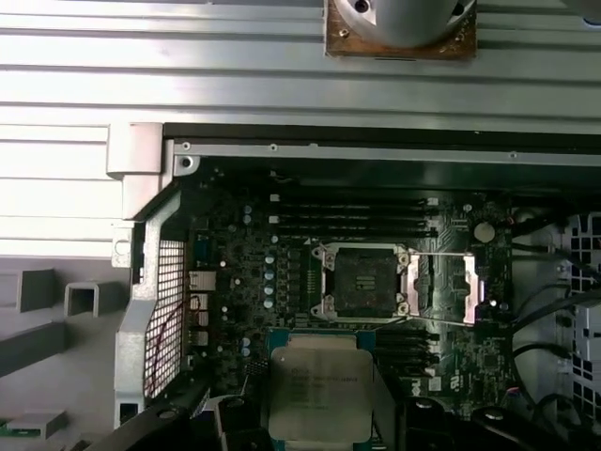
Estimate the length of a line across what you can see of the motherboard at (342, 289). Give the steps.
Physical size ≈ 30.1 cm
Endpoints: (190, 276), (510, 304)
Apparent size = √((510 - 190)² + (304 - 276)²) = 321 px
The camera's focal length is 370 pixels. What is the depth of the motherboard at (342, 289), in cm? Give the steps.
Depth = focal length × physical size / apparent size = 370 × 30.1 / 321 = 34.7 cm
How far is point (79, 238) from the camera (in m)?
0.377
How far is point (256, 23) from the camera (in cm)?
39.1
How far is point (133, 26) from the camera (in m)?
0.389
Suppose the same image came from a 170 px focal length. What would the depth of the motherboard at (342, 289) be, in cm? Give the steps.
Depth = focal length × physical size / apparent size = 170 × 30.1 / 321 = 15.9 cm
